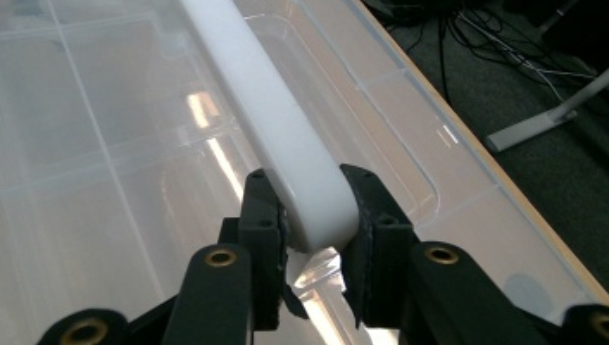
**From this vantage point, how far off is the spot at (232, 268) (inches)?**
2.6in

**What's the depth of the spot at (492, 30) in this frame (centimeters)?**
173.5cm

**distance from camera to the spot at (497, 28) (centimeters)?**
175.4cm

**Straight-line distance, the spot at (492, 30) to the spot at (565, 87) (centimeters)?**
38.8cm

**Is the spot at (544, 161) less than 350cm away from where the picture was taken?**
yes

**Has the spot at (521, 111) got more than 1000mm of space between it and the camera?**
yes

